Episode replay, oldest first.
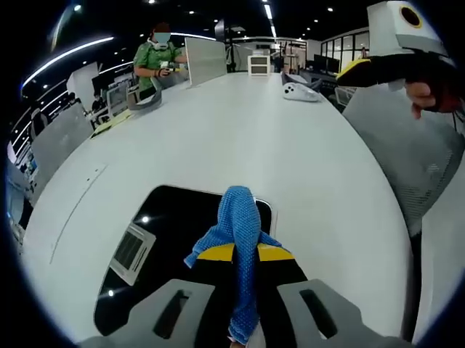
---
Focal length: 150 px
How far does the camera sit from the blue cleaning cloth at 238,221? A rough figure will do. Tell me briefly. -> 117 millimetres.
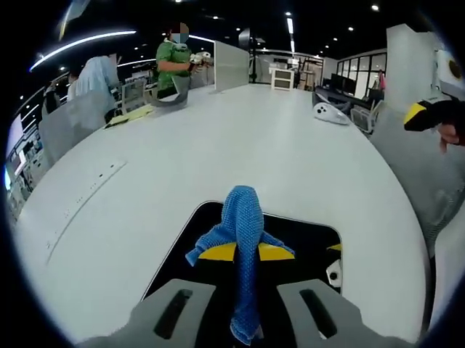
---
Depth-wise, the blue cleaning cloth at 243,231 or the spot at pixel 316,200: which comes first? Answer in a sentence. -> The blue cleaning cloth at 243,231 is closer to the camera.
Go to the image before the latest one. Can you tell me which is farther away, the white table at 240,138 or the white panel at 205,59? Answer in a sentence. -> I'd go with the white panel.
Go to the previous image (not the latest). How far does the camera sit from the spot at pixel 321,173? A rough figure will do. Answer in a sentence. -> Its depth is about 199 millimetres.
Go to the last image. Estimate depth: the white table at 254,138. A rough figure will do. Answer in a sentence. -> It's roughly 311 millimetres from the lens.
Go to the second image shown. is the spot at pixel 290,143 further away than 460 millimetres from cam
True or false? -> false
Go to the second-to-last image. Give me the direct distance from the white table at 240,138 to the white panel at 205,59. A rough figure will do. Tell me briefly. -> Approximately 1053 millimetres.
